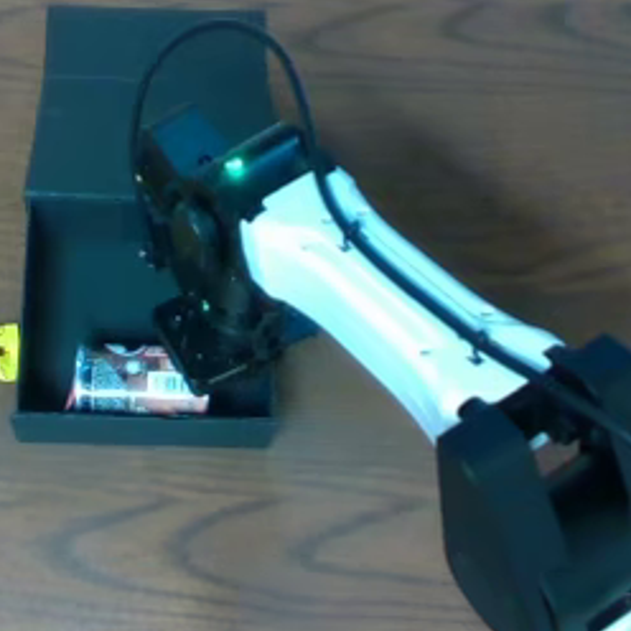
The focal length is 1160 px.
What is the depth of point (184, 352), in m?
0.777
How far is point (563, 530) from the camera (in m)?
0.491
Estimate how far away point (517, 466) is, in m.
0.474
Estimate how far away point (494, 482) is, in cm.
47.1
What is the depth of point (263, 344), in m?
0.773
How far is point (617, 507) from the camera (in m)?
0.512
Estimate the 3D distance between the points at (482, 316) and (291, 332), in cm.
26.7
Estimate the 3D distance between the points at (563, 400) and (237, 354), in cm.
29.3
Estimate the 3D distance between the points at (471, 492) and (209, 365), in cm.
31.3
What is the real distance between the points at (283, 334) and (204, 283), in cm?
7.3
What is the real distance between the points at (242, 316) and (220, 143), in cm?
10.9
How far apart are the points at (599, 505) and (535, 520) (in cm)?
4.8
